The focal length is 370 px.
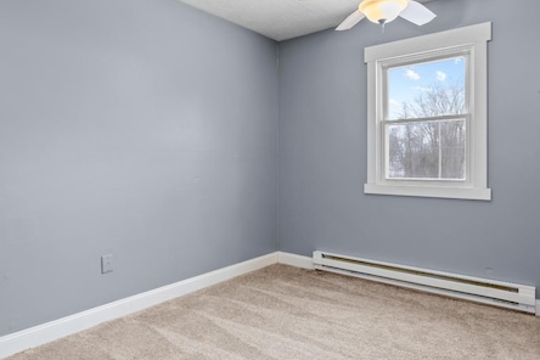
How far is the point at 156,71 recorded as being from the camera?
3.11 meters

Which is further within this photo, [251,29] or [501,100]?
[251,29]

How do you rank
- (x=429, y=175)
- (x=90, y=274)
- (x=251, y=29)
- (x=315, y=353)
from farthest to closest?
(x=251, y=29)
(x=429, y=175)
(x=90, y=274)
(x=315, y=353)

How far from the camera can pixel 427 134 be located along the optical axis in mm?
3365

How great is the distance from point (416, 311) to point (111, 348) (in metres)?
2.17

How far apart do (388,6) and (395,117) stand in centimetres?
140

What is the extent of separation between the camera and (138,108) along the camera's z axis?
2.99 m

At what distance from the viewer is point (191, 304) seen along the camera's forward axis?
10.2 ft

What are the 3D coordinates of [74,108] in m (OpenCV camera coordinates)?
(-1.35, -0.49, 2.62)

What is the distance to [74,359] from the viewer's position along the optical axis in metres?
2.28

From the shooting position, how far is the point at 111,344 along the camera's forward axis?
96.6 inches

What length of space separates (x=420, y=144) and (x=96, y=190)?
9.03ft

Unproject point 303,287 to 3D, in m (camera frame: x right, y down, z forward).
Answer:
(0.31, 0.99, 3.48)

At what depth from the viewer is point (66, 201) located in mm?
2595

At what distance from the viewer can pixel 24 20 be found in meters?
2.36

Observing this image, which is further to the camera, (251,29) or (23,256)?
(251,29)

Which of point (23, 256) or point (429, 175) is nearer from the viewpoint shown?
point (23, 256)

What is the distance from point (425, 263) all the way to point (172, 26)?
304 centimetres

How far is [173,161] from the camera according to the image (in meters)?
3.28

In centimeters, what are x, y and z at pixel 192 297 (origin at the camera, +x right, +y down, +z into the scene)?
(-66, 100, 328)

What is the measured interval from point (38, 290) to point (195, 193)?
1401mm

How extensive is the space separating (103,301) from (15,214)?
2.93 ft

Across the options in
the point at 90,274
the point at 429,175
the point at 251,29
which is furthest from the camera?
the point at 251,29
